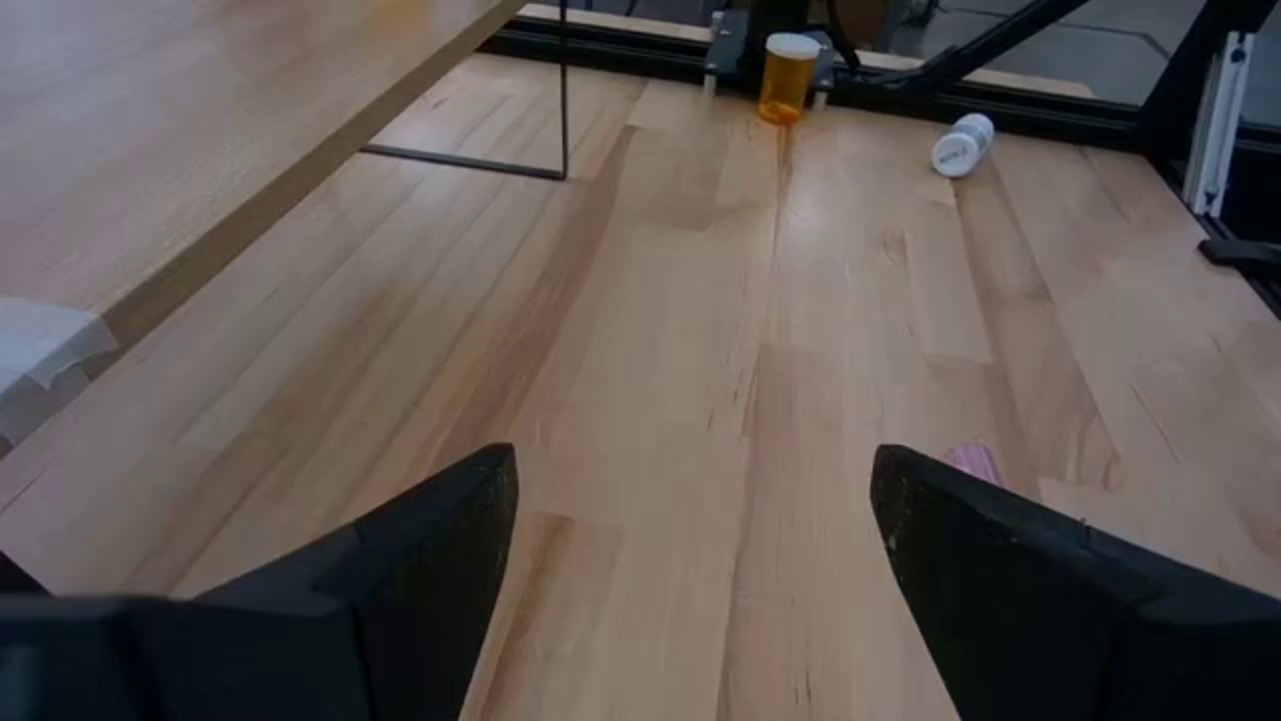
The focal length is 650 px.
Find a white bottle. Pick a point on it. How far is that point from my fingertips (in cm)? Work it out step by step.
Where the fingertips would meet: at (704, 481), depth ~ 11.0 cm
White bottle: at (963, 147), depth ~ 53.7 cm
Ahead = object depth - fingertip depth = 53.7 - 11.0 = 42.7 cm
Right of the fingertips ~ 25.6 cm
Down from the fingertips ~ -20.3 cm
Straight-line distance = sqrt(ahead**2 + right**2 + down**2) = sqrt(42.7**2 + 25.6**2 + (-20.3)**2) = 53.8 cm
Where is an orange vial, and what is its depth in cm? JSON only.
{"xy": [789, 49], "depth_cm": 57.2}
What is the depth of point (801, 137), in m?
0.582
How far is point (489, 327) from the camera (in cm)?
36.4
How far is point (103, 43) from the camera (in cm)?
23.9
